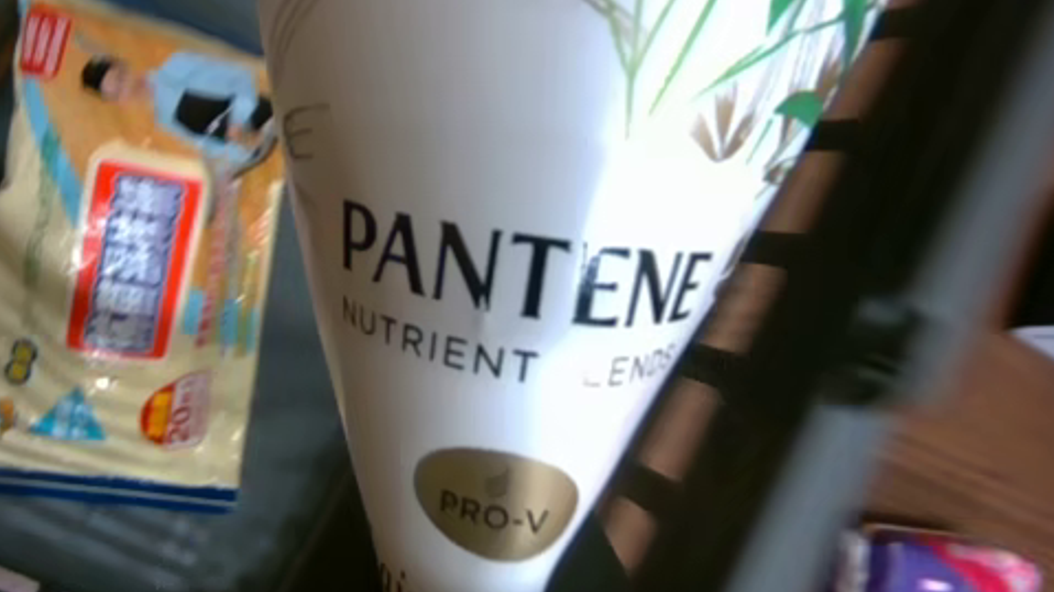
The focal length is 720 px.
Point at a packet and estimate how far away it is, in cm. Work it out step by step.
Position in the image: (95, 403)
Endpoints: (73, 499), (171, 24)
Span in the image = sqrt((171 - 73)**2 + (499 - 24)**2) = 485 px
Physical span ~ 22.0 cm
Depth = focal length * physical span / span in the image = 720 * 22.0 / 485 = 32.7 cm
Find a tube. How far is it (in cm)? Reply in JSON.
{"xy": [482, 174], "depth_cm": 5.4}
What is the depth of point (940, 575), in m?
0.432
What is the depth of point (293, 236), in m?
0.356
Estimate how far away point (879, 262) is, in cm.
16.0
